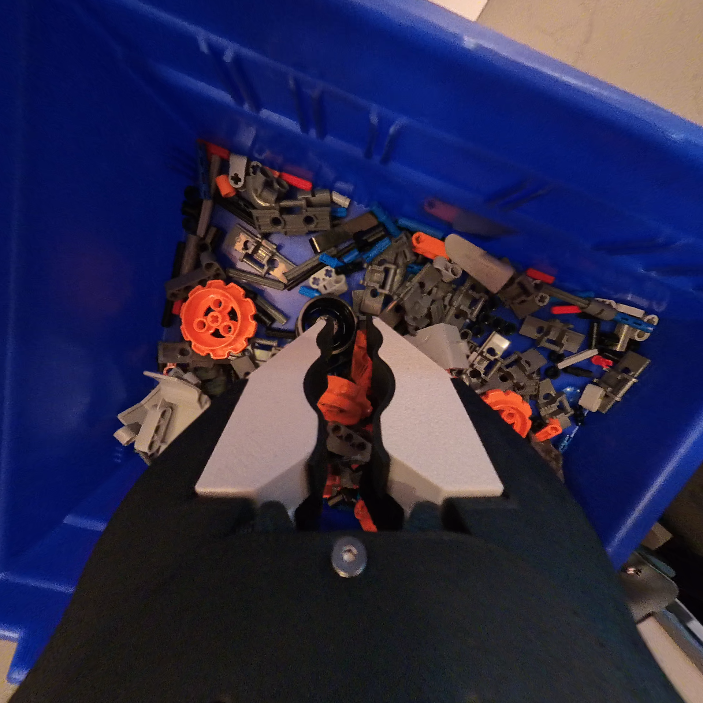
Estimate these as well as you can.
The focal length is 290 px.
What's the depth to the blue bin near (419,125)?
8.2 cm

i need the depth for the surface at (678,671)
100.9 cm

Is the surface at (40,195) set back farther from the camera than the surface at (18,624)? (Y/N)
N

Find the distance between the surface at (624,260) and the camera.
11.7 cm

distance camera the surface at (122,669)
3.8 cm

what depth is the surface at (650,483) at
14.9 cm

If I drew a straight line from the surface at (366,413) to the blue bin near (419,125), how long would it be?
11.3 cm

